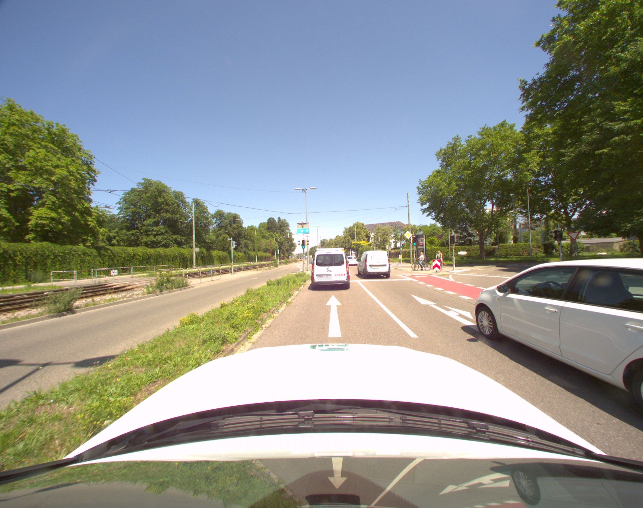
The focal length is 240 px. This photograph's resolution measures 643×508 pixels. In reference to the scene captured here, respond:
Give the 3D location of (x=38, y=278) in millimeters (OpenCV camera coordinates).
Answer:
(-21538, 1885, 17998)

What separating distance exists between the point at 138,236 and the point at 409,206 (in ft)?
149

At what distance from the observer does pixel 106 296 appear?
10.9m

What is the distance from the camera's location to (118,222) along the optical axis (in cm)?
4111

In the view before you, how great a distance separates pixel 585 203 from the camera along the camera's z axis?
33117 mm

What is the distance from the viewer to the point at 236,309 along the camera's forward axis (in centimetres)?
522

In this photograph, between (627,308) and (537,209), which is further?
(537,209)

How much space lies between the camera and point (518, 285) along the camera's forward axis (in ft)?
12.1

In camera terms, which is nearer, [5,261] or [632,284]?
[632,284]

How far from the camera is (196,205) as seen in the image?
40.5m

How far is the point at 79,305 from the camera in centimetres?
815

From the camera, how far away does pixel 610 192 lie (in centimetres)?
1530

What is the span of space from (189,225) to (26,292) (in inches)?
1146

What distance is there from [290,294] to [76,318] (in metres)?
6.25

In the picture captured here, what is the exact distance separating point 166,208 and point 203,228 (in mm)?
6485

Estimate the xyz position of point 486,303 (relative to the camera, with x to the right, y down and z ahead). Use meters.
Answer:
(2.88, 0.90, 4.31)

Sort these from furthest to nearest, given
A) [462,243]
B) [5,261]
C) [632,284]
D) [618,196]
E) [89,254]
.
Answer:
[462,243], [89,254], [5,261], [618,196], [632,284]

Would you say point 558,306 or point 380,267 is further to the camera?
point 380,267

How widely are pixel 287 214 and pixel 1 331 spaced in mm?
21426

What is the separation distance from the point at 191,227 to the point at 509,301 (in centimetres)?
4724

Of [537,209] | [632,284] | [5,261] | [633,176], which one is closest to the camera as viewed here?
[632,284]

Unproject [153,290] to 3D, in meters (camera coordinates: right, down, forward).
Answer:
(-7.76, 1.70, 10.82)

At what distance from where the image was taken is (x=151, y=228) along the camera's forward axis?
40084mm
